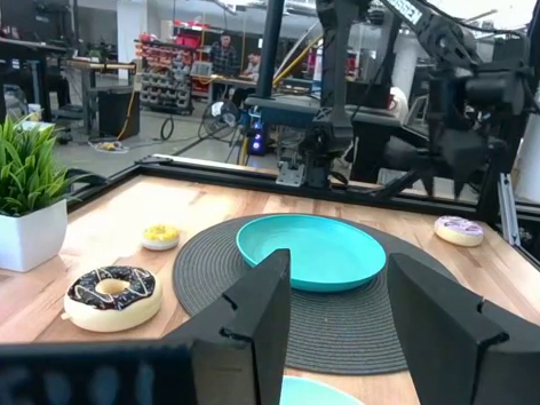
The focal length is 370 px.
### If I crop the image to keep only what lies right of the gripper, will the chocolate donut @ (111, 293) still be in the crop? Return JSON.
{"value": "no"}

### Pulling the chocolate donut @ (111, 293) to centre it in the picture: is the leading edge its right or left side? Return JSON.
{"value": "right"}

